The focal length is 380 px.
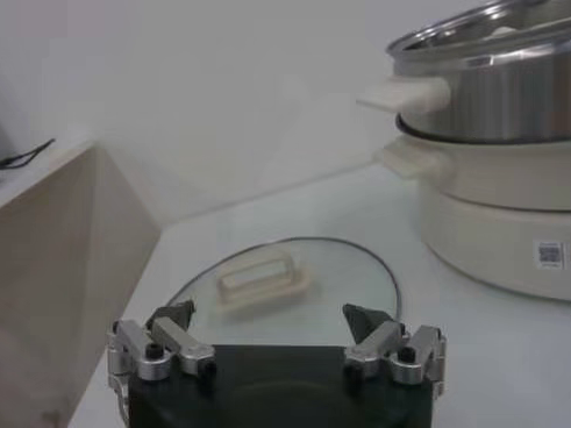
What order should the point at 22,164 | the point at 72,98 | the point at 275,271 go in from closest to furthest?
the point at 275,271 → the point at 22,164 → the point at 72,98

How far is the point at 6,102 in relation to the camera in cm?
64.8

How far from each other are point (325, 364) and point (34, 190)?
0.756 metres

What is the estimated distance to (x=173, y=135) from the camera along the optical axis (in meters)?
0.684

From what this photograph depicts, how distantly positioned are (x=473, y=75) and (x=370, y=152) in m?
0.435

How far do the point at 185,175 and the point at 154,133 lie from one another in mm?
95

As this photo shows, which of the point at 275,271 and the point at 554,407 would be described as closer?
the point at 554,407

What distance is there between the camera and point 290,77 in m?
0.652

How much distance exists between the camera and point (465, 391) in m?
0.291

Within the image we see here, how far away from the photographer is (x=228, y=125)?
0.680 m

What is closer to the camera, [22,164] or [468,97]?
[468,97]

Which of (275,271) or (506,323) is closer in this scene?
(506,323)

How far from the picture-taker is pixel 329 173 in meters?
0.721

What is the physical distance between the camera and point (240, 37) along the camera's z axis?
624 millimetres

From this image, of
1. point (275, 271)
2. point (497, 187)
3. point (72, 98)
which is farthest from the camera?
point (72, 98)

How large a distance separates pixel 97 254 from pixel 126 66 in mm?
384

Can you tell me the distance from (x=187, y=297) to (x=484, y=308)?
332mm

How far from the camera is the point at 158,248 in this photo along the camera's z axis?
25.66 inches

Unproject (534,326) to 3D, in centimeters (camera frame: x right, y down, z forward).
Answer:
(20.1, 9.1, 32.4)

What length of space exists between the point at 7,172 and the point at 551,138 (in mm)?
674

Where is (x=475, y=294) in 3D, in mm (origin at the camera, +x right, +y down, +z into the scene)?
(176, 75, 369)

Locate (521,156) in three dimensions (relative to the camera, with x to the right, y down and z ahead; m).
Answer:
(0.166, -0.041, 0.282)

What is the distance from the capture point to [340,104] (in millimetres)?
673
